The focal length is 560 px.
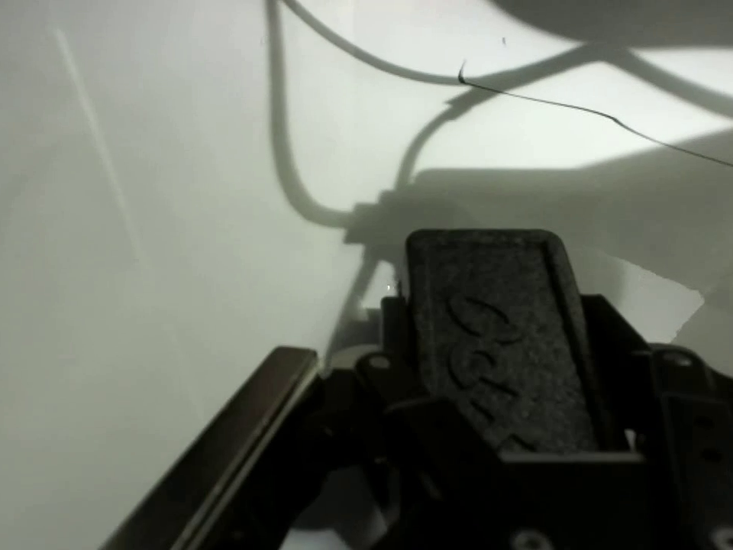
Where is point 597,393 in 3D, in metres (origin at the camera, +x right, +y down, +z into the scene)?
(0.056, 0.029, 0.133)

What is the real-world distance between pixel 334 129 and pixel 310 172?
0.03 meters

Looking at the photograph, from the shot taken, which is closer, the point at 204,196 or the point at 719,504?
the point at 719,504

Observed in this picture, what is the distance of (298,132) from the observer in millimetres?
290

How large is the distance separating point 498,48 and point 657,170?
125mm

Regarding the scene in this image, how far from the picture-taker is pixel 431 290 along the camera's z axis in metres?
0.15

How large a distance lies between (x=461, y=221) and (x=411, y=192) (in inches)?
1.13

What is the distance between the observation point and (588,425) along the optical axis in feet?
0.42

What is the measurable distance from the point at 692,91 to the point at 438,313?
0.829 feet

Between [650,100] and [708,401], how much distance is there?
0.25m

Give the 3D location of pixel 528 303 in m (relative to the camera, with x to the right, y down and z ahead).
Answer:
(0.045, 0.008, 0.153)

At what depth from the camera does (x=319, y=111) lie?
300mm

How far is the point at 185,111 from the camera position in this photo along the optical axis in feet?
0.97

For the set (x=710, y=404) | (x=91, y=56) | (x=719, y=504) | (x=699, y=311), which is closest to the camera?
(x=719, y=504)

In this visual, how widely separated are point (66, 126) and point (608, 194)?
0.27 meters

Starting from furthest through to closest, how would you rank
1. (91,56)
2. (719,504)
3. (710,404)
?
(91,56), (710,404), (719,504)

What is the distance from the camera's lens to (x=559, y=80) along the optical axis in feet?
1.03

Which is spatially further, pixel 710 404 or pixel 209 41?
pixel 209 41

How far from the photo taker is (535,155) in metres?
0.28

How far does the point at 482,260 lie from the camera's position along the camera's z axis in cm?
16.2

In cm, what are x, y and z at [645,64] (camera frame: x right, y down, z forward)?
(16.4, -12.4, 32.1)

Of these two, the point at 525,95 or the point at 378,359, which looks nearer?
the point at 378,359

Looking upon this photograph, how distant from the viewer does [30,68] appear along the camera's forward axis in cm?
31.2
